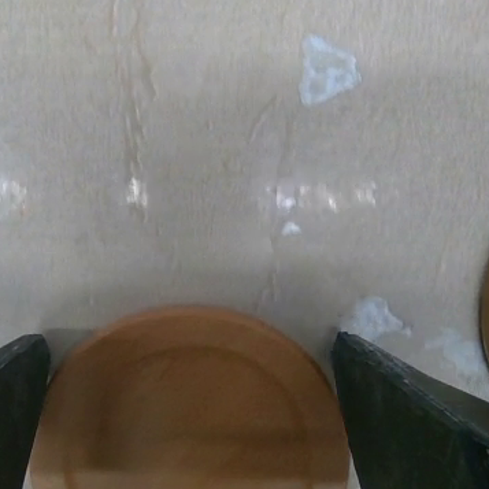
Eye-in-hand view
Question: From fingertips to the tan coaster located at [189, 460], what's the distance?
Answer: About 1.3 in.

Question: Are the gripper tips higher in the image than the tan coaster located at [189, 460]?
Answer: Yes.

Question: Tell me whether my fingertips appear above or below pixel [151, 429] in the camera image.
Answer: Above.

